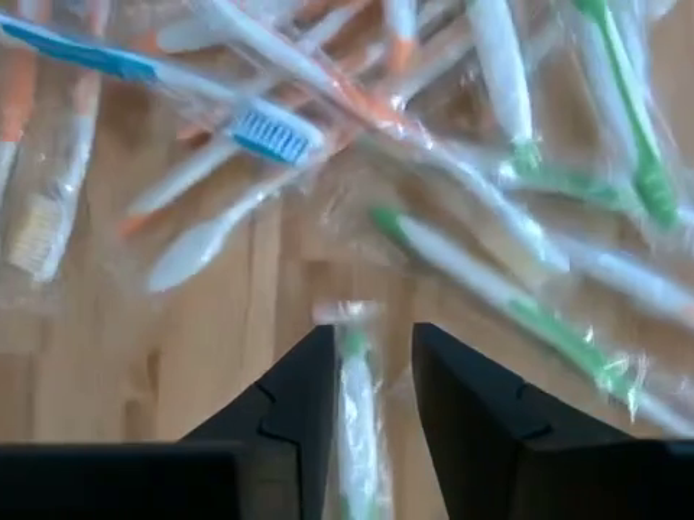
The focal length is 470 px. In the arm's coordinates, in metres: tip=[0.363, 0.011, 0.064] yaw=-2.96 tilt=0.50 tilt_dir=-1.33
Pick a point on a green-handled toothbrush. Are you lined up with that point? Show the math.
Green-handled toothbrush: at (652, 185)
Going straight down, the gripper lands at: (369, 334)
Gap right in the picture: about 0.099 m
Gap up in the picture: about 0.052 m
Picture right, in the arm's axes = (cos(yaw), sin(yaw)) = (cos(-2.96), sin(-2.96)) = (-0.984, -0.181)
Picture up, in the arm's axes = (-sin(yaw), cos(yaw)) = (0.181, -0.984)
Move = gap right * picture right + gap up * picture up = 0.099 * (-0.984, -0.181) + 0.052 * (0.181, -0.984) = (-0.088, -0.069) m
New position = tip + move = (0.363, 0.011) + (-0.088, -0.069) = (0.275, -0.058) m
Distance to move = sqrt((-0.088)^2 + (-0.069)^2) = 0.112 m
Lined up (within 0.02 m)? 0.112 >= 0.02, so no
